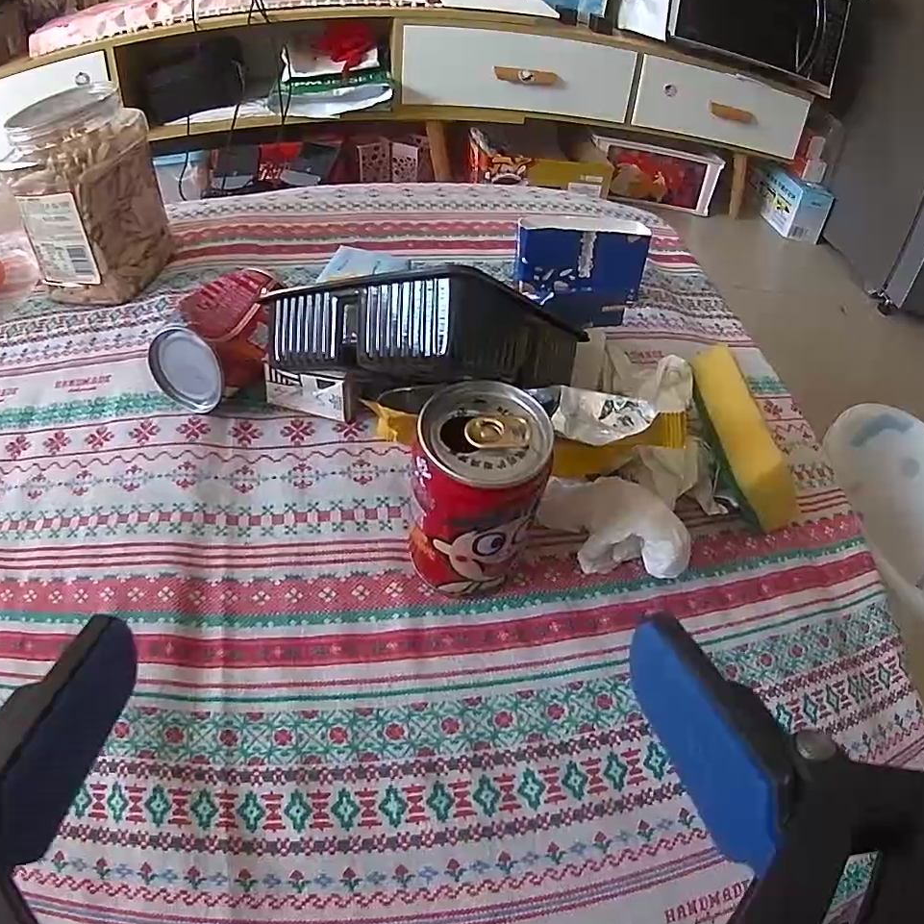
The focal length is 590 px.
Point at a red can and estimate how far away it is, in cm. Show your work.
Position in the image: (484, 437)
Endpoints: (411, 481), (541, 496)
Apparent span = √((541 − 411)² + (496 − 481)²) = 131 px
Real span ≈ 4.6 cm
Depth = focal length × real span ÷ apparent span = 590 × 4.6 ÷ 131 = 20.7 cm
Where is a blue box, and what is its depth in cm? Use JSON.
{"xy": [580, 268], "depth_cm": 37.0}
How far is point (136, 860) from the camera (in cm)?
16.8
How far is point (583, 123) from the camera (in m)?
1.029
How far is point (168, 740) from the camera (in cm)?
20.3
